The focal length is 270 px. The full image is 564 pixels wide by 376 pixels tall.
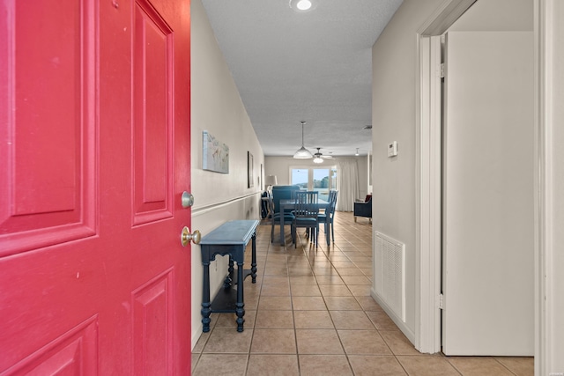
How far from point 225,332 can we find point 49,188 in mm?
1807

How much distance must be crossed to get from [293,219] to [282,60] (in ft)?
9.61

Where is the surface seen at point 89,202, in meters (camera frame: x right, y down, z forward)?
(-0.39, 0.03, 0.54)

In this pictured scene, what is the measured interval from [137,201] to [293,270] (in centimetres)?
287

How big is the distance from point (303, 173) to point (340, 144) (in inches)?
141

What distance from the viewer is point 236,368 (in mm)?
1562

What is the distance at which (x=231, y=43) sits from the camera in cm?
246

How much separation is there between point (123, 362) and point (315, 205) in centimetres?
416

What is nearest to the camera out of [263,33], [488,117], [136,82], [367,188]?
[136,82]

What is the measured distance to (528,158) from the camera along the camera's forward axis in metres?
1.58

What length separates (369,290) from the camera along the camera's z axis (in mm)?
2723

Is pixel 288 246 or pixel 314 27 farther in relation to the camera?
pixel 288 246

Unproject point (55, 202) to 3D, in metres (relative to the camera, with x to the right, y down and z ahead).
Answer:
(-0.40, 0.02, 0.48)

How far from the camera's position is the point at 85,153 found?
0.53m

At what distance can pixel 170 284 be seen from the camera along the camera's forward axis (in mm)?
858

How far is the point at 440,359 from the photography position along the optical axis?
163 cm

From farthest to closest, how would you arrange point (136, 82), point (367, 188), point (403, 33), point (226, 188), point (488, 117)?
point (367, 188), point (226, 188), point (403, 33), point (488, 117), point (136, 82)

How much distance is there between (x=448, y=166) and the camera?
165cm

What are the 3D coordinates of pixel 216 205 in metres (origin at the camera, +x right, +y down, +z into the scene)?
(-0.58, 0.16, 2.38)

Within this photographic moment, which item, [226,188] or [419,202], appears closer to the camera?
[419,202]

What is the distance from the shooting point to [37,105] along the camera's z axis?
44 centimetres

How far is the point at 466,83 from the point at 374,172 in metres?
1.03

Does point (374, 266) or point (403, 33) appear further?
point (374, 266)
